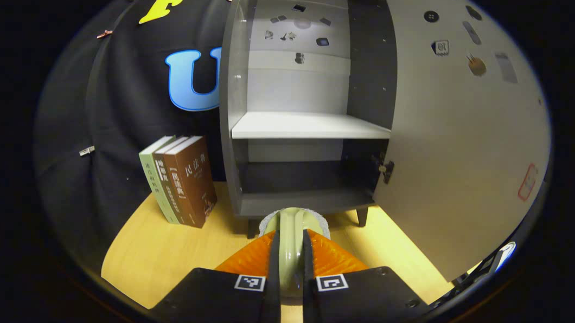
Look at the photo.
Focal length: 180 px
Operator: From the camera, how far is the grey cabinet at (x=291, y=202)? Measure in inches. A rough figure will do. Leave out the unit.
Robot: 16
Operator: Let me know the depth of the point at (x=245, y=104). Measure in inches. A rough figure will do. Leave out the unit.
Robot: 19
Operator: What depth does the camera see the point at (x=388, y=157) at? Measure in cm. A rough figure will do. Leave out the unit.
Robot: 35
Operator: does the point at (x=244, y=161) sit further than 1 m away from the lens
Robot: No
